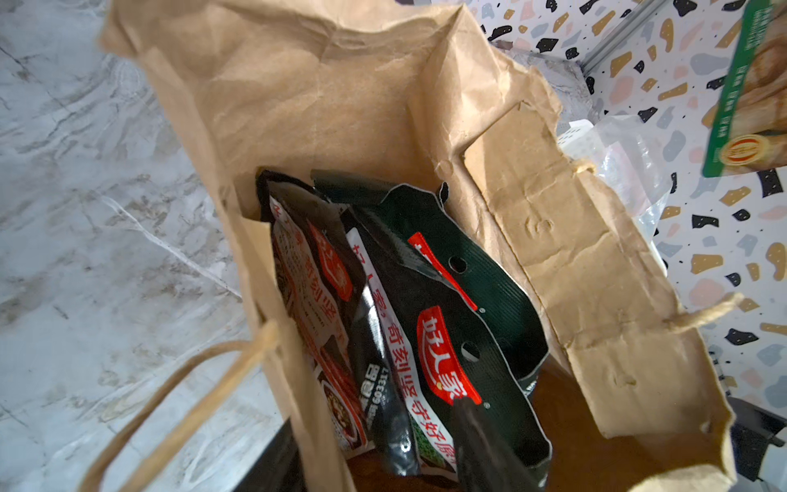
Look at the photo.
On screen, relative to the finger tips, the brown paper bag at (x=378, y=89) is higher.
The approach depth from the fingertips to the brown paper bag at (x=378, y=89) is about 0.106m.
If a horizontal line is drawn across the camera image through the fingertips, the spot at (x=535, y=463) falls below it.
